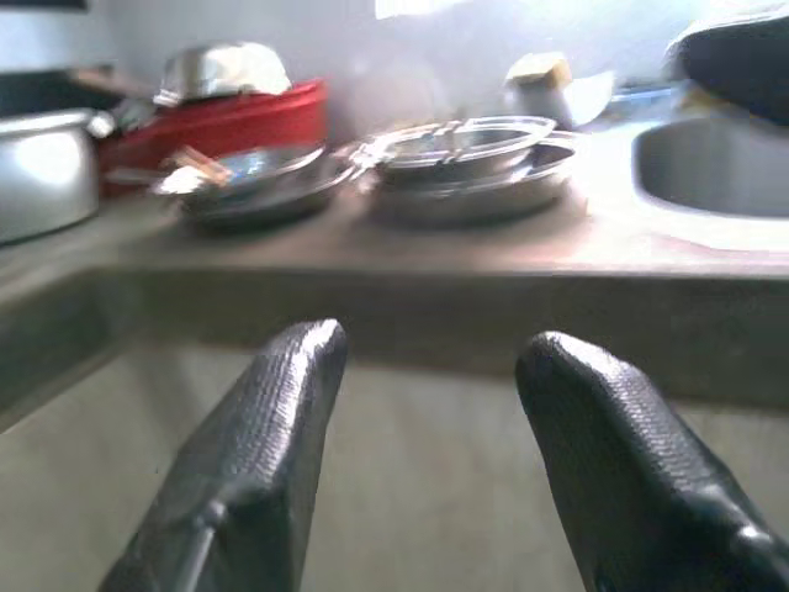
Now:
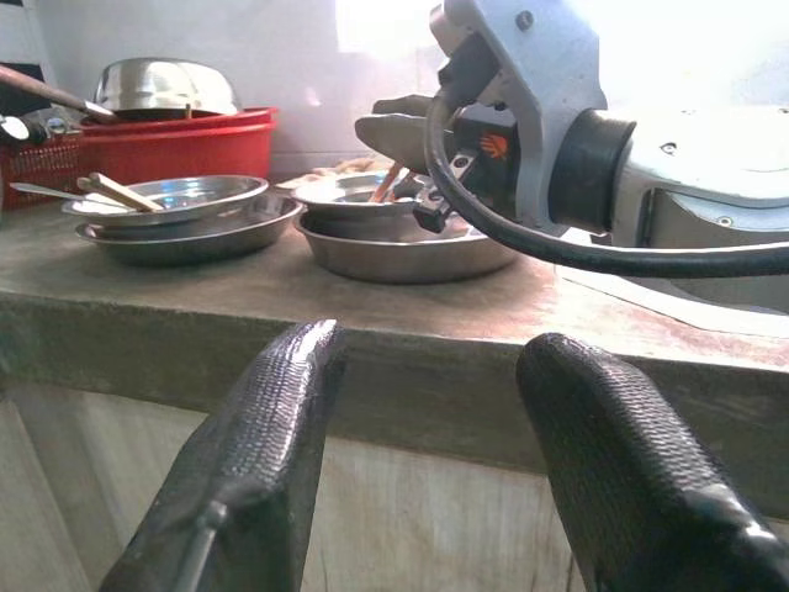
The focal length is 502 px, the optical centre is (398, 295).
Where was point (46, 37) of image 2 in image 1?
[114, 38]
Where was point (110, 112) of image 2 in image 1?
[176, 103]
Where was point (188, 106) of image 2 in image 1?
[242, 90]
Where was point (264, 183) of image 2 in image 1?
[318, 150]
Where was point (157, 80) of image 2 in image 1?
[214, 68]
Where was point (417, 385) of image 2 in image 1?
[463, 315]
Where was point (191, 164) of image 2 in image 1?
[253, 140]
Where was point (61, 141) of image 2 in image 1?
[137, 132]
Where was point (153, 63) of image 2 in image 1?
[210, 51]
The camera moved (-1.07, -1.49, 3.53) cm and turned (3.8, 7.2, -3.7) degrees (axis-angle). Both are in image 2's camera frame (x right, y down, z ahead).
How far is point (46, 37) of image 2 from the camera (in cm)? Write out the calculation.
Same point in image 1: (114, 38)
Lens distortion: small
Corrected for the turn = (114, 38) rotated by (-3.8, -7.2, 3.7) degrees = (53, 40)
Disparity in x = 53 - 46 = 7 px, too small to triangulate
Depth ≈ 93.1 cm
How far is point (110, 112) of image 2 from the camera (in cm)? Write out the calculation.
Same point in image 1: (176, 103)
Lens distortion: small
Corrected for the turn = (176, 103) rotated by (-3.8, -7.2, 3.7) degrees = (115, 113)
Disparity in x = 115 - 110 = 5 px, too small to triangulate
Depth ≈ 59.3 cm
